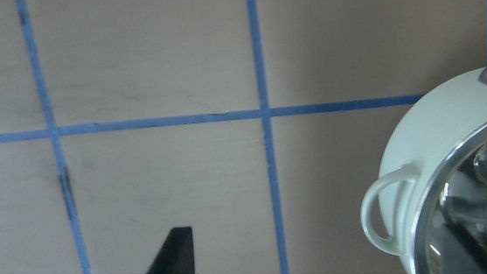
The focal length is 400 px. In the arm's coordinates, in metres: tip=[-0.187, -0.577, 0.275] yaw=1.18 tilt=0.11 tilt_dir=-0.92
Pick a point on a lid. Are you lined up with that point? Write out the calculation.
Lid: at (486, 228)
Spot straight below the gripper: (307, 94)
Gap right in the picture ≈ 0.174 m
Gap up in the picture ≈ -0.124 m
Picture right, in the arm's axes = (cos(yaw), sin(yaw)) = (cos(1.18), sin(1.18)) = (0.381, 0.925)
Picture up, in the arm's axes = (-sin(yaw), cos(yaw)) = (-0.925, 0.381)
Move = gap right * picture right + gap up * picture up = 0.174 * (0.381, 0.925) + (-0.124) * (-0.925, 0.381) = (0.181, 0.114) m
Target = tip + move = (-0.187, -0.577) + (0.181, 0.114) = (-0.006, -0.463) m
Distance to move = sqrt(0.181^2 + 0.114^2) = 0.214 m
Lined up (within 0.02 m)? 0.214 >= 0.02, so no
